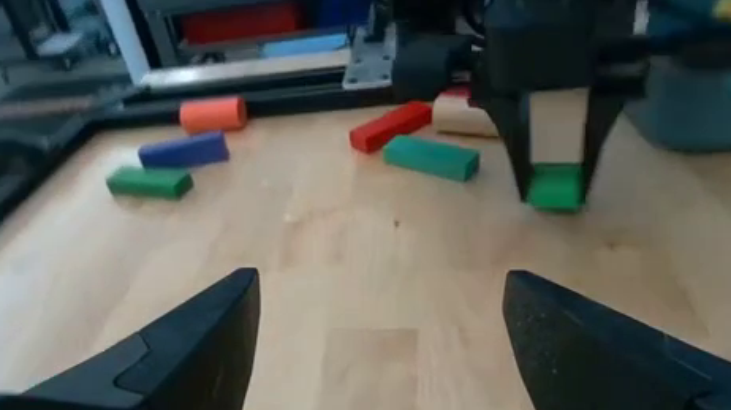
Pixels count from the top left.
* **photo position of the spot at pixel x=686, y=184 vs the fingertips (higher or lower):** Higher
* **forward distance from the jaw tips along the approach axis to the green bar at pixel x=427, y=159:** 11 in
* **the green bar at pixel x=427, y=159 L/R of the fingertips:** Right
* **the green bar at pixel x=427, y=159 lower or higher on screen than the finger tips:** Higher
